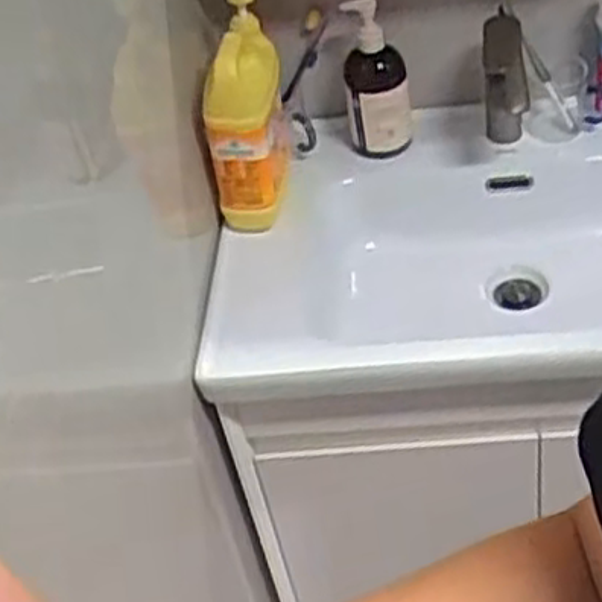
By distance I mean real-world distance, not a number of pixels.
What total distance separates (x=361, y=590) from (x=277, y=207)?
21.57 inches

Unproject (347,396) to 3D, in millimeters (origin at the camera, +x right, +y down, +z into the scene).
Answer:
(48, 98, 1042)

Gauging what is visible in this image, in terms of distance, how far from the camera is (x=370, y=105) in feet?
4.033

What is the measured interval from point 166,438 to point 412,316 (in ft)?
1.054

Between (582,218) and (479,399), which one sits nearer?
(479,399)

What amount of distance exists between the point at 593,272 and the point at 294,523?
0.487 m

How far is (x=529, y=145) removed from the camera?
4.158 feet

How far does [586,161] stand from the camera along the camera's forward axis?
1234 mm

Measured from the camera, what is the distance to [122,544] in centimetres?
129.8

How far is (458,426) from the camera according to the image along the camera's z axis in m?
1.093

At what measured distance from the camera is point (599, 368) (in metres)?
1.039

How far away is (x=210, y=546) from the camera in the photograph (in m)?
1.315

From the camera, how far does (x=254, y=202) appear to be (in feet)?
3.839

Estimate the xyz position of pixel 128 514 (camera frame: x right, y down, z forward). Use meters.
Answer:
(-0.209, 0.261, 1.260)

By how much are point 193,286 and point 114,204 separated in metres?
0.166

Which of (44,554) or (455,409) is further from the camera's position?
(44,554)

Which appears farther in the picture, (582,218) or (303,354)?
(582,218)

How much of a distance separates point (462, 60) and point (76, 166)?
502mm

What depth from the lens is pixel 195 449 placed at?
1.166m

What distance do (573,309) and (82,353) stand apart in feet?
2.098

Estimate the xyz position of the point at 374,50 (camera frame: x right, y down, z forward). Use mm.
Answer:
(87, -293, 1189)
